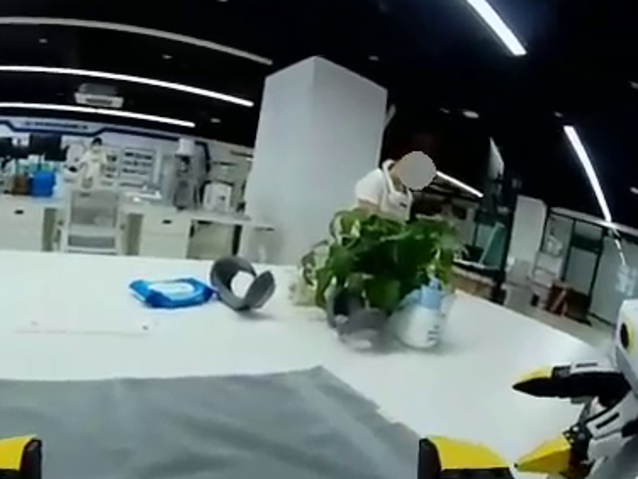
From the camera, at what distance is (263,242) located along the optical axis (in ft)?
12.09

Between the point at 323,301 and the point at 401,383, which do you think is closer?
the point at 401,383

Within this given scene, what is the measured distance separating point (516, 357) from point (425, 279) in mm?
390

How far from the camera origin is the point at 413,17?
2656 mm

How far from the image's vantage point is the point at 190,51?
3.87 metres

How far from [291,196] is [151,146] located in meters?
3.45

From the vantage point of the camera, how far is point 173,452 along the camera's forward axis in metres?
0.29

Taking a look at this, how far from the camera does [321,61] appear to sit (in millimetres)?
3520

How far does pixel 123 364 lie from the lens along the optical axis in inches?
16.79

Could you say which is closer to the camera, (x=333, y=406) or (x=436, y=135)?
(x=333, y=406)

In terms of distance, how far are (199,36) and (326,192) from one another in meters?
2.25

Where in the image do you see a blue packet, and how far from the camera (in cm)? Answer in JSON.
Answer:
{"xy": [168, 289], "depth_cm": 74.5}

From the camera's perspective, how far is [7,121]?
418.3 centimetres

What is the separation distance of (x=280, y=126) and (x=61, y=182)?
2.37 meters

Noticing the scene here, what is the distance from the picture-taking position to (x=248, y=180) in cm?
430.4

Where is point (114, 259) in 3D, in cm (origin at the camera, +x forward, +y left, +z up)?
(98.2, 62.7, -5.1)

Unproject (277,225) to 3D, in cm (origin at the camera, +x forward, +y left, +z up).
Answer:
(365.2, 42.2, 14.8)

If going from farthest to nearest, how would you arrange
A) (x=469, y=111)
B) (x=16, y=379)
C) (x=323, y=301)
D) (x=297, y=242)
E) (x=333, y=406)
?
(x=469, y=111) → (x=297, y=242) → (x=323, y=301) → (x=333, y=406) → (x=16, y=379)

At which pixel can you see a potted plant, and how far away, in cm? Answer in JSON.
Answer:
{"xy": [375, 260], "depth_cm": 80.6}
